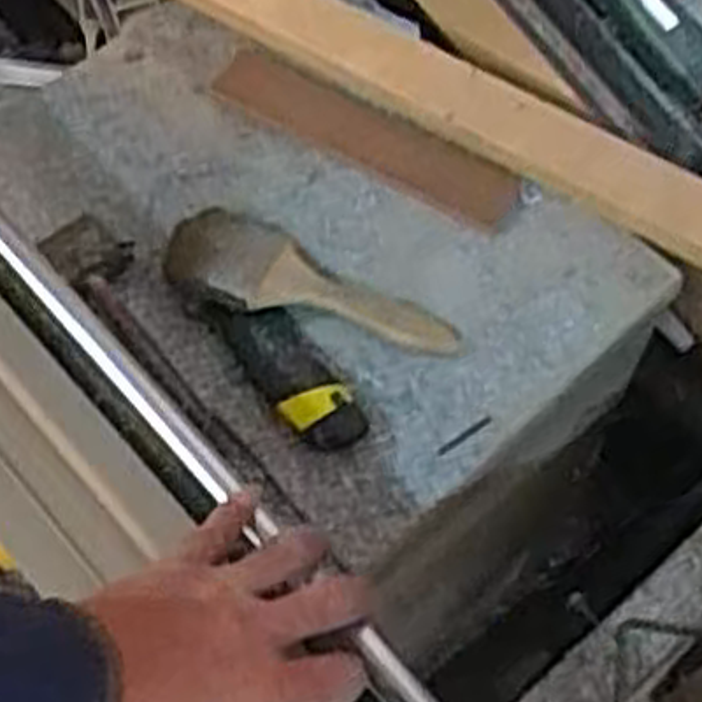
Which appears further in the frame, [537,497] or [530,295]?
[537,497]

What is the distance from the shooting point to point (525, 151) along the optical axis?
0.861 meters

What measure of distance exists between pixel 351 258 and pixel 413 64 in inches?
5.60

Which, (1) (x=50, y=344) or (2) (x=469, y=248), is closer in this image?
(1) (x=50, y=344)

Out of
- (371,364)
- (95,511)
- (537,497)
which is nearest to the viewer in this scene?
(95,511)

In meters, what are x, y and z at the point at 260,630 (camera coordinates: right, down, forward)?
(-0.037, 0.114, 0.546)

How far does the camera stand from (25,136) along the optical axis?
0.893 m

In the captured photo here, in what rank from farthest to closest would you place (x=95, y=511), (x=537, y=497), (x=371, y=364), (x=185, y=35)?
(x=537, y=497), (x=185, y=35), (x=371, y=364), (x=95, y=511)

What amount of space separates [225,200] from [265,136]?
5.9 cm

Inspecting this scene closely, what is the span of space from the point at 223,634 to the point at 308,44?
0.478 metres

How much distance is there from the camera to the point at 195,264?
808 millimetres

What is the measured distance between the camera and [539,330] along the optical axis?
82.1cm

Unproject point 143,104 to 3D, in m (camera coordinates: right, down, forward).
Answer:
(-0.142, -0.169, 0.897)

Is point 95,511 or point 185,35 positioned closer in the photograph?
point 95,511

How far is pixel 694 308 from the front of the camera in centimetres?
84.6

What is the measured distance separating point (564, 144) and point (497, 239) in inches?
3.01

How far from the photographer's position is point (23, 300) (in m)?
0.721

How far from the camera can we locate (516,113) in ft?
2.845

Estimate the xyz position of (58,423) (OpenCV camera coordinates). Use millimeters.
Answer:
(-159, 39, 720)

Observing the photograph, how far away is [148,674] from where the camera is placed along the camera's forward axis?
0.525m

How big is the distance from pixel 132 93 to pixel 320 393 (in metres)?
0.270

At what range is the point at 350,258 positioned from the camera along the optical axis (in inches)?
33.40

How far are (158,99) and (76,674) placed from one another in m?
0.486
